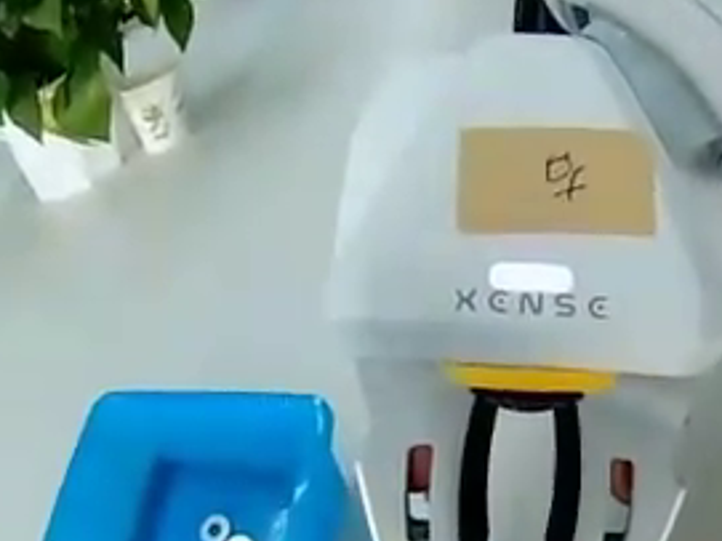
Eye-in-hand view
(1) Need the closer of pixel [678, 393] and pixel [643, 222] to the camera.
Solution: pixel [643, 222]
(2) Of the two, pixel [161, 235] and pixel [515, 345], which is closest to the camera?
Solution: pixel [515, 345]
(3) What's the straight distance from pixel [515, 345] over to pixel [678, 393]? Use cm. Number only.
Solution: 7.4
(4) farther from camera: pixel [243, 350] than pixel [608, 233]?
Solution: Yes.
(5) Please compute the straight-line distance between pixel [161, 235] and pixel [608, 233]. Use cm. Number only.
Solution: 42.2
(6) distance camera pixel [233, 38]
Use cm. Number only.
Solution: 90.2
